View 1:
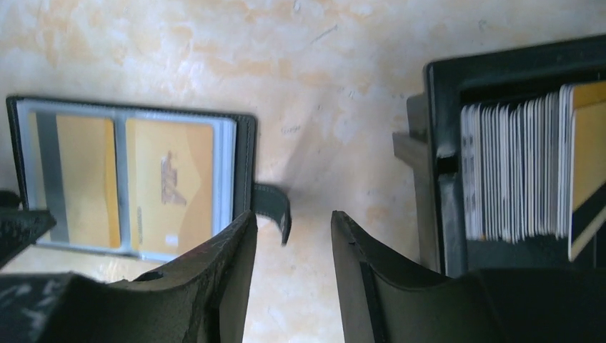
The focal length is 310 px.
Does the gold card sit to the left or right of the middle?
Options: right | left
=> left
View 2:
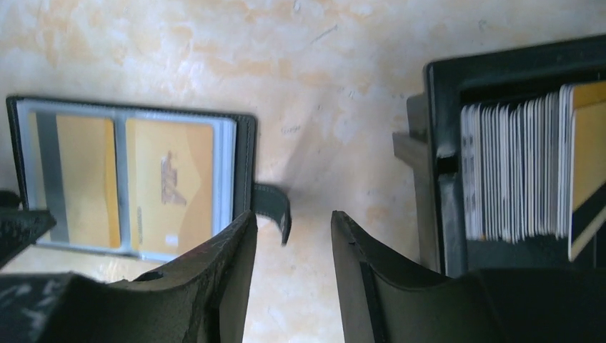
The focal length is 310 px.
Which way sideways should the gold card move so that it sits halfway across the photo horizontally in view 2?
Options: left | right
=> right
